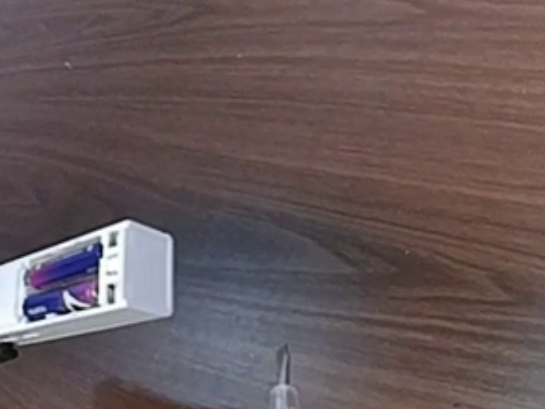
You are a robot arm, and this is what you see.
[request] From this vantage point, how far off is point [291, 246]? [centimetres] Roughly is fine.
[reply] 35
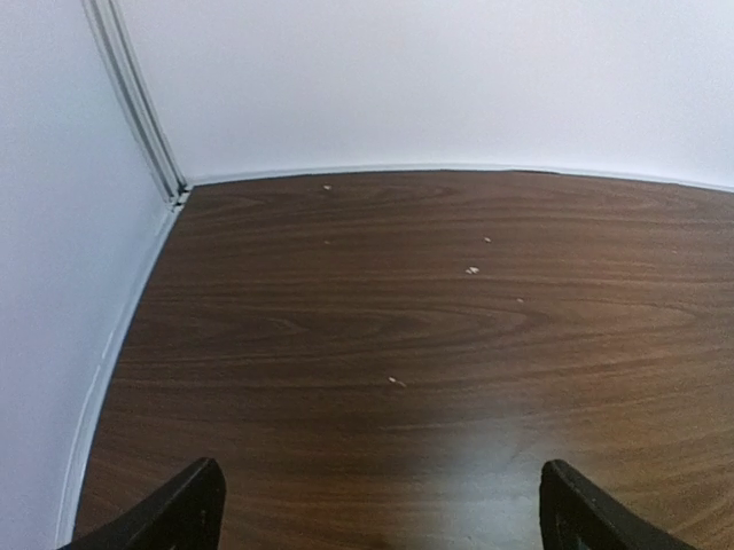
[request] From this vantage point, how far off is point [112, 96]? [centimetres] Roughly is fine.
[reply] 38
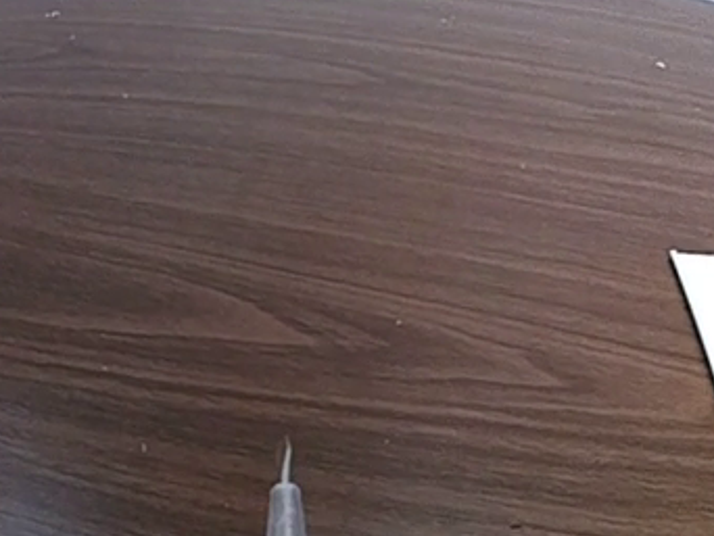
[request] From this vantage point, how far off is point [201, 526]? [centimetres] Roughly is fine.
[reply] 18
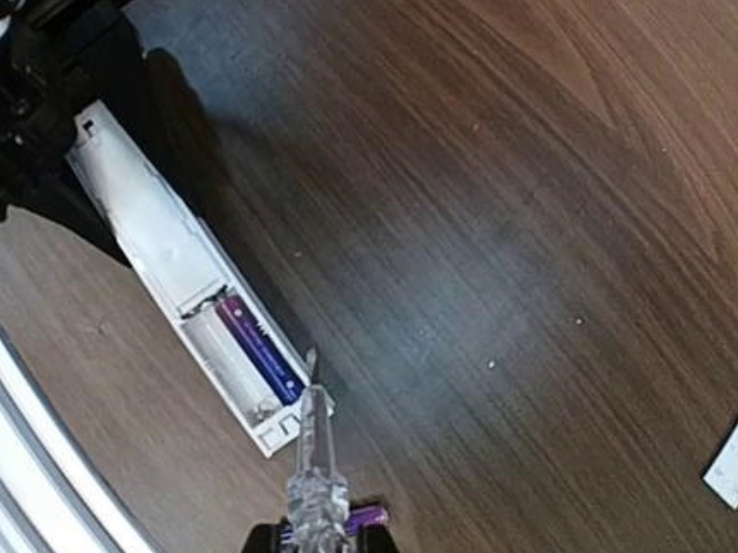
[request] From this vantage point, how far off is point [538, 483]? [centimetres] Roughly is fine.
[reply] 23
